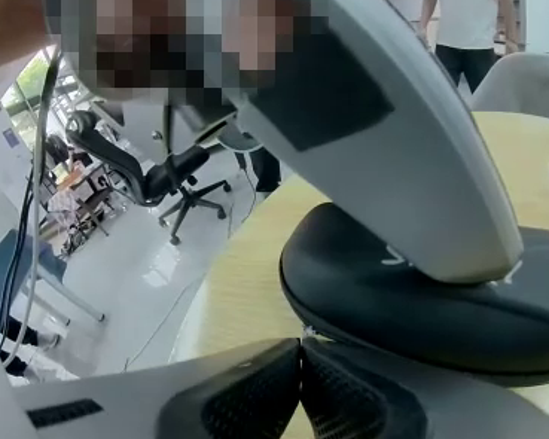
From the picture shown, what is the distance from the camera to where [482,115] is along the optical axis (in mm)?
228

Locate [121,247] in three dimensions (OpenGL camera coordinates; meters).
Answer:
(-1.437, -0.250, -1.926)

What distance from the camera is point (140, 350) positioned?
1039 millimetres

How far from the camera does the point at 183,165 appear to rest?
1.473 meters

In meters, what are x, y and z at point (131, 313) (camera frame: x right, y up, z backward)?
(-0.921, -0.581, -1.268)

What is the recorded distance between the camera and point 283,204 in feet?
0.736

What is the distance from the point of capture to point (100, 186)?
2715 mm

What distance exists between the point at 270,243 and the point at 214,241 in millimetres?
1398

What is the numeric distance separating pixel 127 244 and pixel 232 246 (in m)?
2.182

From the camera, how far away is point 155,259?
160.3 cm

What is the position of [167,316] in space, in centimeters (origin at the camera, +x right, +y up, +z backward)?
(-61.3, -53.5, -116.6)

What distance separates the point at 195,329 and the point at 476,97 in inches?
27.86

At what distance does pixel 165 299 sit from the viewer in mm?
1262

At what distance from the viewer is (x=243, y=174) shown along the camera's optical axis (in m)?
2.161

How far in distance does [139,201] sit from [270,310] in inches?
62.35

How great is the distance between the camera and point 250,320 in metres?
0.140
